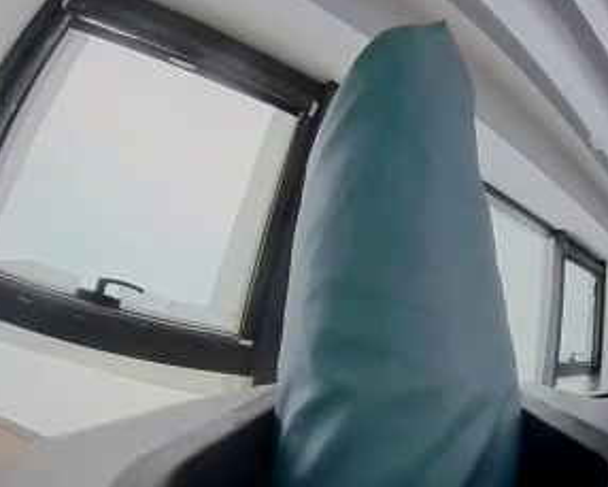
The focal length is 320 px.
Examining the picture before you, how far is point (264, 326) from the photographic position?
2.911 feet

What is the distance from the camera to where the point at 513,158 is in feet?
3.589

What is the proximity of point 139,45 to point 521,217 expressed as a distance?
187.6 cm

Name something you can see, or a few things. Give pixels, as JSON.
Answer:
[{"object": "umbrella", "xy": [392, 371]}]

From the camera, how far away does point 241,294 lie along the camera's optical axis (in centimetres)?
95.3

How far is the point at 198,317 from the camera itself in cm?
91.5

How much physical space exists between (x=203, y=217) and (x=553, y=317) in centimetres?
194.0

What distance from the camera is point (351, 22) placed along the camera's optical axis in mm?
765

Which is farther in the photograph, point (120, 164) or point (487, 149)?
point (487, 149)

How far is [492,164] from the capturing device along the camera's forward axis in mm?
1198

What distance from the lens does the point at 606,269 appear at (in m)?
1.903

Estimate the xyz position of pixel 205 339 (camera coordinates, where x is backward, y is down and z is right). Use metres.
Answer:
(-0.863, 0.253, -0.268)

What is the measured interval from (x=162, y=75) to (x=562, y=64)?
1.319 metres

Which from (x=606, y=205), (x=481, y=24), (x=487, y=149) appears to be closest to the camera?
(x=481, y=24)

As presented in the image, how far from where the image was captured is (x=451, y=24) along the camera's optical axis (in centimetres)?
87.0

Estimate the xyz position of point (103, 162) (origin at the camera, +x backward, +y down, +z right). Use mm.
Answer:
(-854, -213, -564)

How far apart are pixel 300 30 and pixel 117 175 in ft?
2.145

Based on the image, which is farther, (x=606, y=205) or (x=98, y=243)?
(x=606, y=205)
